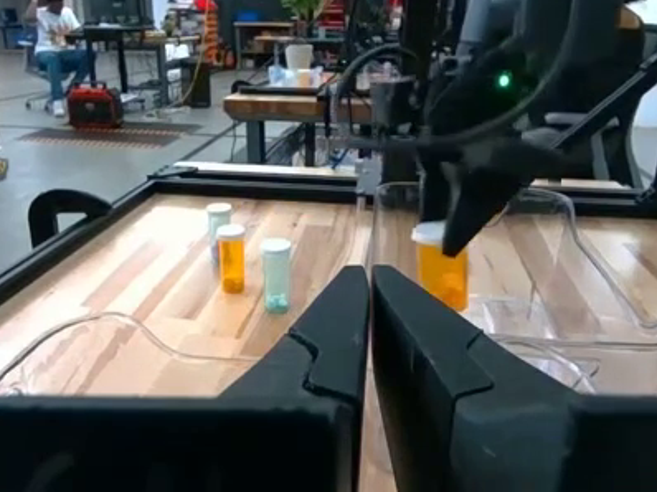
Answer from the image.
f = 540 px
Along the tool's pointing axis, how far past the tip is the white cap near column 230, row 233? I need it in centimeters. I'd say 36.4 centimeters.
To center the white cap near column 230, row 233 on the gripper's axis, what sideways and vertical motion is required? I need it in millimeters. You'd move 102 millimeters to the left and 146 millimeters down.
